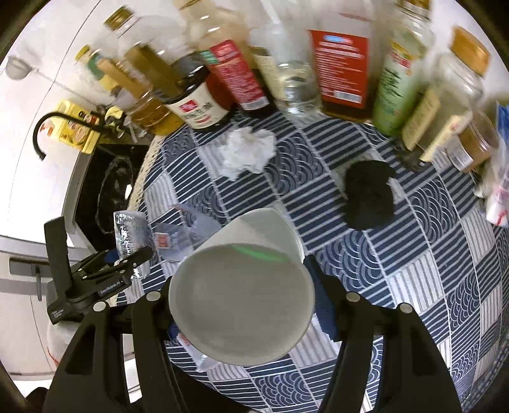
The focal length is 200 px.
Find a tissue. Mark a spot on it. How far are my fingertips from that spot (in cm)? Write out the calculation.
Where the fingertips would meet: at (253, 265), depth ≈ 12.9 cm
Tissue: at (244, 151), depth ≈ 23.5 cm
Ahead = object depth - fingertip depth = 23.5 - 12.9 = 10.6 cm
Right of the fingertips ≈ -1.0 cm
Down from the fingertips ≈ -11.1 cm
Distance = sqrt(ahead^2 + right^2 + down^2) = sqrt(10.6^2 + (-1.0)^2 + (-11.1)^2) = 15.4 cm
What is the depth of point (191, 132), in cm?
33.1
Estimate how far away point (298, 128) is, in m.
0.255
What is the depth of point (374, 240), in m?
0.196
